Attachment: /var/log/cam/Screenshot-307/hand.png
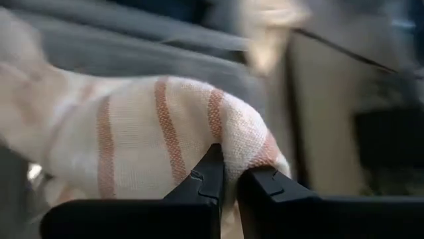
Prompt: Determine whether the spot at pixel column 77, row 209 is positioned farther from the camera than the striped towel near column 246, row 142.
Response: No

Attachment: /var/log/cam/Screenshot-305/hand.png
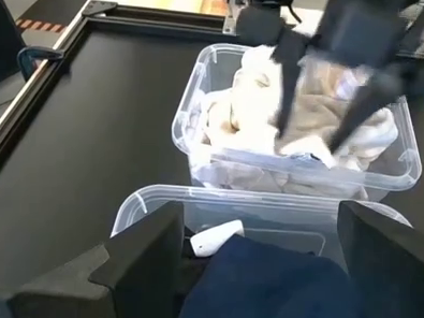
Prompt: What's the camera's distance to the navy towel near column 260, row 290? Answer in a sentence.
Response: From the viewpoint of this photo, the navy towel near column 260, row 290 is 296 mm away.

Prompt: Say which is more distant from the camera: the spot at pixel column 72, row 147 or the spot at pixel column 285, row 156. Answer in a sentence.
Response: From the camera's viewpoint, the farther of the spot at pixel column 72, row 147 and the spot at pixel column 285, row 156 is the spot at pixel column 72, row 147.

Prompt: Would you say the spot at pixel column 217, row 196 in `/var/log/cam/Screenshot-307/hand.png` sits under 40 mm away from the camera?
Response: No

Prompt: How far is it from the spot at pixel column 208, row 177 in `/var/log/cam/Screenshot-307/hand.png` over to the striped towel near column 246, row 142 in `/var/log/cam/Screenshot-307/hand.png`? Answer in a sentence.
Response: The distance separating the spot at pixel column 208, row 177 in `/var/log/cam/Screenshot-307/hand.png` and the striped towel near column 246, row 142 in `/var/log/cam/Screenshot-307/hand.png` is roughly 24 mm.

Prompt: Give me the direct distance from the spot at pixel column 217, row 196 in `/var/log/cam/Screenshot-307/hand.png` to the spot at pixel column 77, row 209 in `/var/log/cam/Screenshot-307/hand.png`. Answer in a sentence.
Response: As the crow flies, the spot at pixel column 217, row 196 in `/var/log/cam/Screenshot-307/hand.png` to the spot at pixel column 77, row 209 in `/var/log/cam/Screenshot-307/hand.png` is 36 mm.

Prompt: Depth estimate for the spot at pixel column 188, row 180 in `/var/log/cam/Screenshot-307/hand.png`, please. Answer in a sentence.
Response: The spot at pixel column 188, row 180 in `/var/log/cam/Screenshot-307/hand.png` is at a depth of 68 mm.

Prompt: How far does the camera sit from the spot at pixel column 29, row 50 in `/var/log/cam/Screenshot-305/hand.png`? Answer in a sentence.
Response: Seen from the camera, the spot at pixel column 29, row 50 in `/var/log/cam/Screenshot-305/hand.png` lies at a depth of 624 mm.

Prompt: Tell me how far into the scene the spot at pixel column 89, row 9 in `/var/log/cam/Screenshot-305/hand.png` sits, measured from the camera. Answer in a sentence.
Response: From the look of it, the spot at pixel column 89, row 9 in `/var/log/cam/Screenshot-305/hand.png` is 751 mm from the camera.

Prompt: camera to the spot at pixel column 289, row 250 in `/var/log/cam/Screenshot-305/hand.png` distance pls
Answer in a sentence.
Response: Looking through the camera, the spot at pixel column 289, row 250 in `/var/log/cam/Screenshot-305/hand.png` is about 311 mm away.

